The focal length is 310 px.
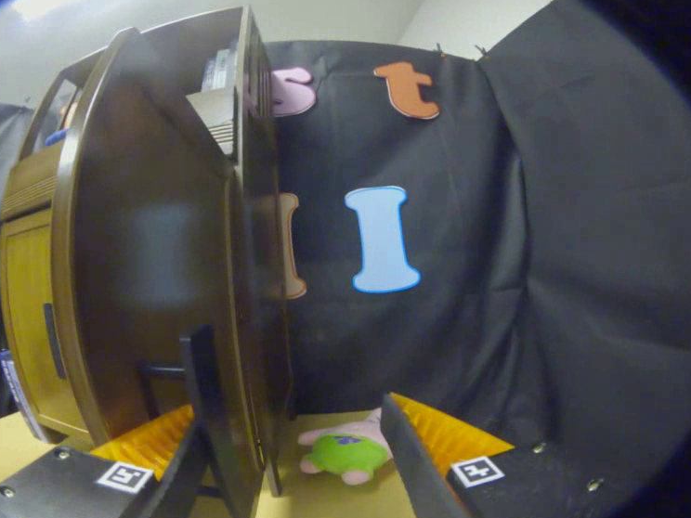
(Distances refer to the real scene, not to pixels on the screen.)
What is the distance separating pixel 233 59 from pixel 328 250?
0.576 m

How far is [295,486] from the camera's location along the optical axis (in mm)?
371

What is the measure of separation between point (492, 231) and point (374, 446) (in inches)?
27.41

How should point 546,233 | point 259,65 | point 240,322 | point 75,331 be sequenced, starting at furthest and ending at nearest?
point 546,233 > point 259,65 > point 240,322 > point 75,331

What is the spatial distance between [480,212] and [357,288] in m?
0.439

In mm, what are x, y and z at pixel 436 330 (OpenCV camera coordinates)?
(249, 213, 757)

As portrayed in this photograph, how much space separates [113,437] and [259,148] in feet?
1.730

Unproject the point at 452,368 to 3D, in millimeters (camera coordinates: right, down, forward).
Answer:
(315, 340, 757)

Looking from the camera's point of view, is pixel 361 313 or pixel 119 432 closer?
pixel 119 432

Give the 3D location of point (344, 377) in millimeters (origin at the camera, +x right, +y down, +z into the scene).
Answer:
(4, 349, 722)

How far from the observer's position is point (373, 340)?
739 mm

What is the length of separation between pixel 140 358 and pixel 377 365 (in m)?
0.706

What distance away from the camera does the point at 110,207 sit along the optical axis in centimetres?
9.6

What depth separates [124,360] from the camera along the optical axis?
0.304 ft

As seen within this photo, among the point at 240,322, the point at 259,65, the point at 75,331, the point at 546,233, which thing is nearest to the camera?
the point at 75,331

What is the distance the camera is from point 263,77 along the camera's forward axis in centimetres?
58.9

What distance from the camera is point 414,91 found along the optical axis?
2.757 ft

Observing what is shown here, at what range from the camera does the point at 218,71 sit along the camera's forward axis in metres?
0.484

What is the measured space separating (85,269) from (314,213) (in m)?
0.698

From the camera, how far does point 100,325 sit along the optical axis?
81 mm

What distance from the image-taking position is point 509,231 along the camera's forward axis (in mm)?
795

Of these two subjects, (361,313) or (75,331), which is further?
(361,313)
